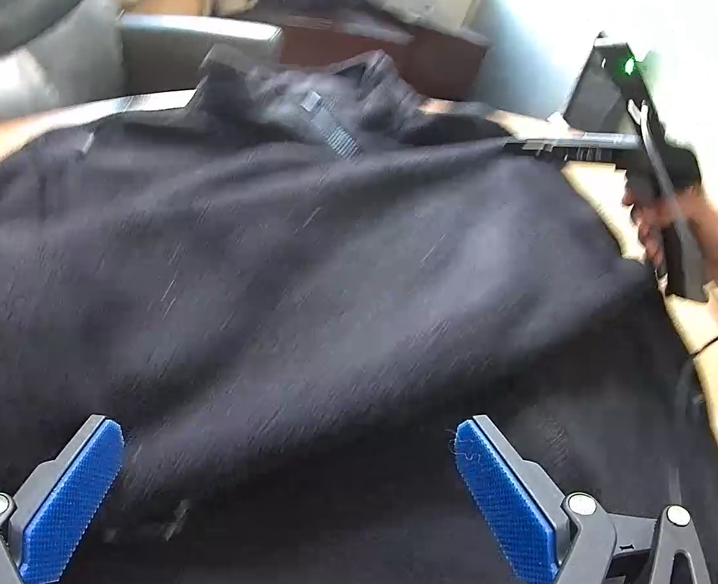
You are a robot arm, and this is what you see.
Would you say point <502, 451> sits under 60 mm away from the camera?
no
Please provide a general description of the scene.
A dark garment with a high collar is spread over a light wooden table, with two blue-padded gripper fingers visible in the foreground. At the right, a person's hand holds a black device with a green light near the garment. A dark chair stands in the background.
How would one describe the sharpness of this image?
Somewhat blurred by motion
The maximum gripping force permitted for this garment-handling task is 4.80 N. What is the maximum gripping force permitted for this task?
4.80 N
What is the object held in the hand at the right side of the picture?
A black hand-held device, probably a gripper
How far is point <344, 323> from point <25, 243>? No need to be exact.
around 138 mm
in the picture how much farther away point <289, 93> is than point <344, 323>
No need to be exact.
around 113 mm
